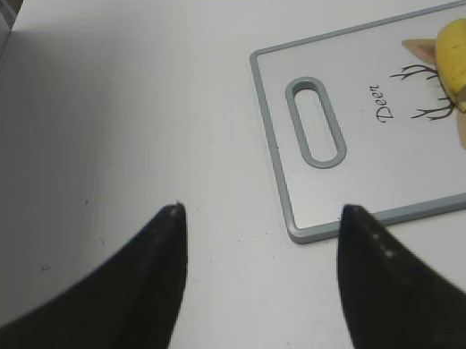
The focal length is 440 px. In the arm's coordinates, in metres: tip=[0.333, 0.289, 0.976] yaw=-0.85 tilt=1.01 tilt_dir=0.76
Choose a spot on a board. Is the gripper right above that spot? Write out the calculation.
Board: pixel (365, 130)
Going straight down, the gripper lands: below the picture
Offset right in the picture: about 0.083 m
Offset up in the picture: about 0.185 m
Picture right, in the arm's axes = (cos(yaw), sin(yaw)) = (cos(-0.85), sin(-0.85)) = (0.660, -0.751)
Picture up, in the arm's axes = (-sin(yaw), cos(yaw)) = (0.751, 0.660)
Move = offset right * picture right + offset up * picture up = 0.083 * (0.660, -0.751) + 0.185 * (0.751, 0.660) = (0.194, 0.060) m
Goal = tip + move = (0.333, 0.289) + (0.194, 0.060) = (0.527, 0.349) m
Distance to move = sqrt(0.194^2 + 0.060^2) = 0.203 m
Lined up (within 0.02 m)? 0.203 >= 0.02, so no
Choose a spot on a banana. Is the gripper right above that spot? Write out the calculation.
Banana: pixel (464, 75)
Going straight down, the gripper lands: below the picture
Offset right in the picture: about 0.167 m
Offset up in the picture: about 0.216 m
Picture right, in the arm's axes = (cos(yaw), sin(yaw)) = (cos(-0.85), sin(-0.85)) = (0.660, -0.751)
Picture up, in the arm's axes = (-sin(yaw), cos(yaw)) = (0.751, 0.660)
Move = offset right * picture right + offset up * picture up = 0.167 * (0.660, -0.751) + 0.216 * (0.751, 0.660) = (0.272, 0.017) m
Goal = tip + move = (0.333, 0.289) + (0.272, 0.017) = (0.605, 0.306) m
Distance to move = sqrt(0.272^2 + 0.017^2) = 0.273 m
Lined up (within 0.02 m)? 0.273 >= 0.02, so no
